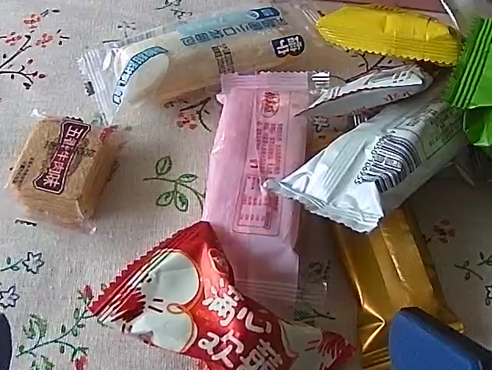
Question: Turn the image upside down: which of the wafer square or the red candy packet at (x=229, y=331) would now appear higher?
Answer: The red candy packet.

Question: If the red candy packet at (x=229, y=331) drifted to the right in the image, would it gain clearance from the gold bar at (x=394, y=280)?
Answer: No.

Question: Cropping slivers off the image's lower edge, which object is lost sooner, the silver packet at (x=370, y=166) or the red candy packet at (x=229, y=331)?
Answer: The red candy packet.

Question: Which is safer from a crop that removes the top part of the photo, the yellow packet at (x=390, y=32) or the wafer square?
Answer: The wafer square.

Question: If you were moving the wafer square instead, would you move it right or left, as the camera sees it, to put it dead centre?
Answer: Right.

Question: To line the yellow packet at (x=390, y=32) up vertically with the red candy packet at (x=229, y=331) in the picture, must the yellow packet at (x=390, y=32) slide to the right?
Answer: No.

